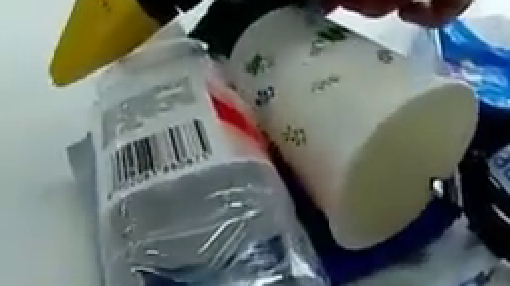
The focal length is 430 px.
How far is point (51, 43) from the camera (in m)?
0.28
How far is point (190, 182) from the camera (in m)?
0.11
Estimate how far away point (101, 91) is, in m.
0.15
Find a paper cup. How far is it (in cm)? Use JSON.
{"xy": [369, 125], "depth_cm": 10.8}
